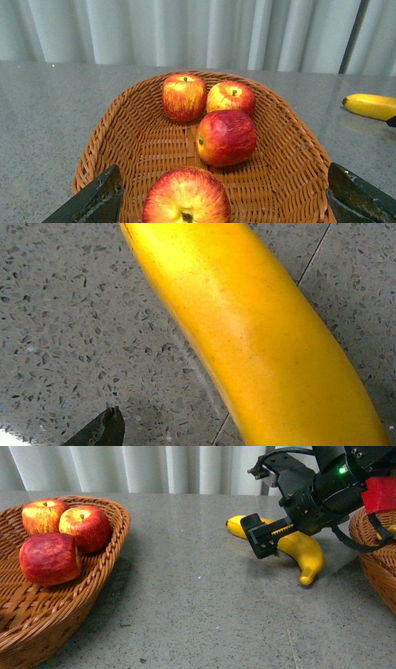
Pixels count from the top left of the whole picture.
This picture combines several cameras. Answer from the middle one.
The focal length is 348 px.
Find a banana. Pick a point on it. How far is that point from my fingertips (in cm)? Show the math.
Where the fingertips would meet: at (252, 413), depth ≈ 10.0 cm
Banana: at (268, 368), depth ≈ 8.2 cm
Forward = object depth − fingertip depth = 8.2 − 10.0 = -1.8 cm
Right of the fingertips ≈ 0.2 cm
Down from the fingertips ≈ -1.5 cm
Distance = √(forward² + right² + down²) = √((-1.8)² + 0.2² + (-1.5)²) = 2.4 cm
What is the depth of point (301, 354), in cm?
8.2
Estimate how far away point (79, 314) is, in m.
0.12
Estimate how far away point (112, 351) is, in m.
0.12
